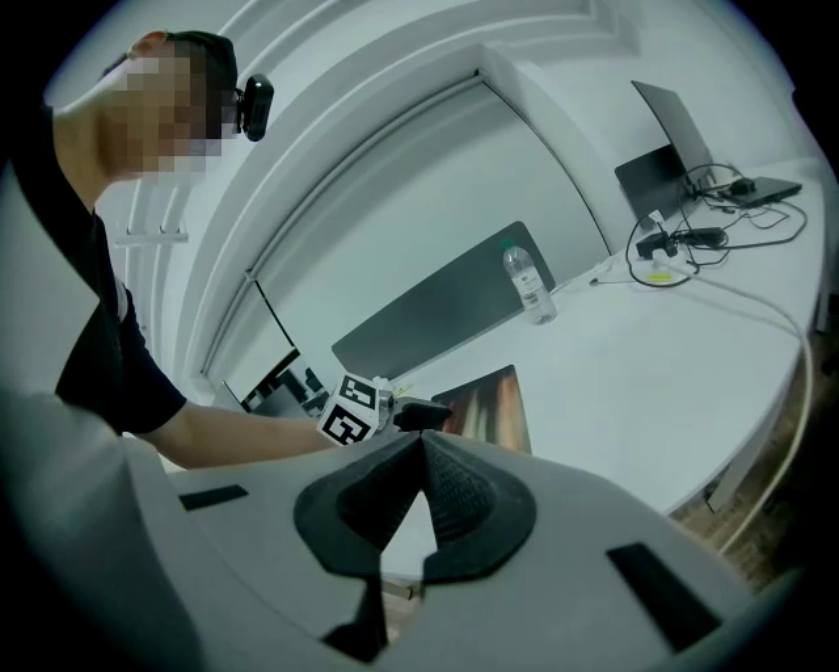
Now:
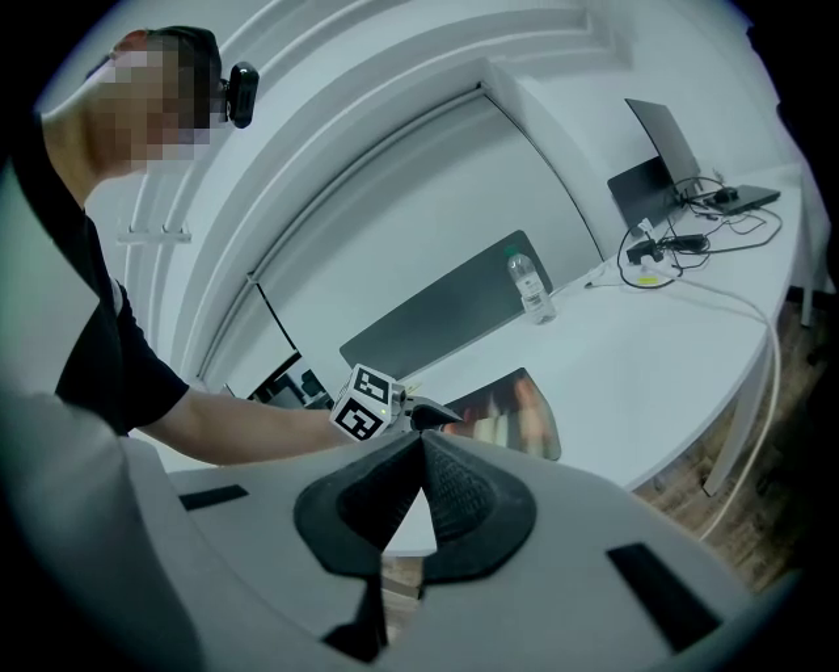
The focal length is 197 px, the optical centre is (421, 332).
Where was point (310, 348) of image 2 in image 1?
[307, 345]
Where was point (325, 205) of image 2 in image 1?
[320, 200]
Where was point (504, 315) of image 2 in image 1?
[501, 313]
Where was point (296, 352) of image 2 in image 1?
[295, 349]
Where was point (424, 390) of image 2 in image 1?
[414, 391]
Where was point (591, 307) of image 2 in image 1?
[595, 306]
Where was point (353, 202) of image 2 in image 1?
[347, 196]
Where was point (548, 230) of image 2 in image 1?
[551, 222]
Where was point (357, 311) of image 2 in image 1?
[353, 308]
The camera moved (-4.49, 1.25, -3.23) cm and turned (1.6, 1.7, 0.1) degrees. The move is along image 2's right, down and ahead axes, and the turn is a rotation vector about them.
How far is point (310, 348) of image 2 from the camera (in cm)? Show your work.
Match in image 1: (307, 345)
Lens distortion: too large to triangulate
Estimated depth ≈ 113.4 cm
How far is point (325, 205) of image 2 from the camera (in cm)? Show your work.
Match in image 1: (320, 200)
Lens distortion: too large to triangulate
Estimated depth ≈ 90.4 cm
